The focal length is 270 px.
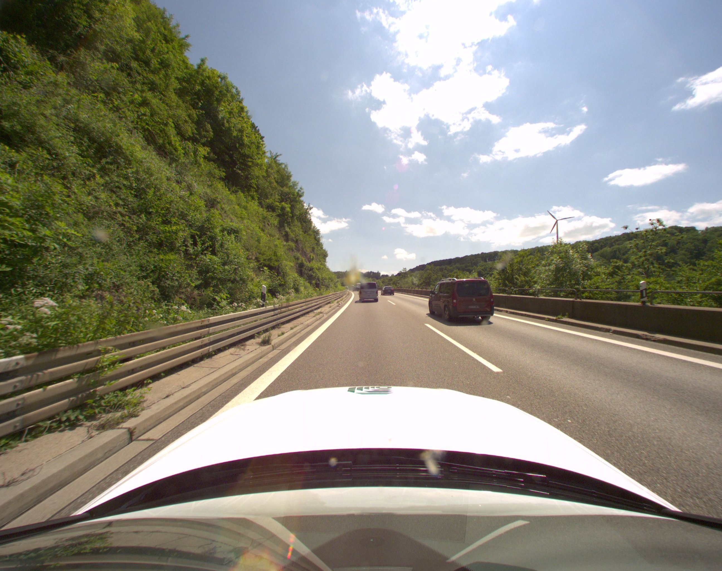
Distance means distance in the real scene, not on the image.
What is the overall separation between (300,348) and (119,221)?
588cm

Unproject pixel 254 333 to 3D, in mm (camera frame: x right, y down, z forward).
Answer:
(-3018, 1324, 7294)

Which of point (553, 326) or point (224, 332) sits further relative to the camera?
point (553, 326)

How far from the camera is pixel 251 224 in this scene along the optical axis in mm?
17931

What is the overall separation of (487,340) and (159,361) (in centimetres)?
726

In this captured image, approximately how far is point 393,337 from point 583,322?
21.8 ft

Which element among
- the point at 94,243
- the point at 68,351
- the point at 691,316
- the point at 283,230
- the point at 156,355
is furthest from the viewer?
the point at 283,230

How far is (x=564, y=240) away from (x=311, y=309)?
62.0 ft

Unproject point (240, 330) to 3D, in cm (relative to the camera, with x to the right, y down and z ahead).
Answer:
(-301, 111, 649)

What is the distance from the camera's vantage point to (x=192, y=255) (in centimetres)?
926

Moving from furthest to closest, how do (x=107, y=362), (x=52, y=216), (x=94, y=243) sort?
(x=94, y=243) > (x=52, y=216) > (x=107, y=362)

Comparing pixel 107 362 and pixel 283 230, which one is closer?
pixel 107 362

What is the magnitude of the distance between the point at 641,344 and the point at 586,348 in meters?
1.48

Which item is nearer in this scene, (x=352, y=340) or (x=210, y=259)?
(x=352, y=340)

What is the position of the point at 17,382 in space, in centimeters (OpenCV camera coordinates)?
(-311, 87, 241)

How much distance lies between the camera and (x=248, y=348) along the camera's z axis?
246 inches

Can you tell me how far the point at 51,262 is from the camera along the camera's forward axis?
4582mm

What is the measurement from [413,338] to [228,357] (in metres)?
4.73

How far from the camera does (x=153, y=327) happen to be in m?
4.07

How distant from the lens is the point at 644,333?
7098mm

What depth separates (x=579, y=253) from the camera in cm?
1839

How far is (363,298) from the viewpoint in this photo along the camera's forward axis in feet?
82.6

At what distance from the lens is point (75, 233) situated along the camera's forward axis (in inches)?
190
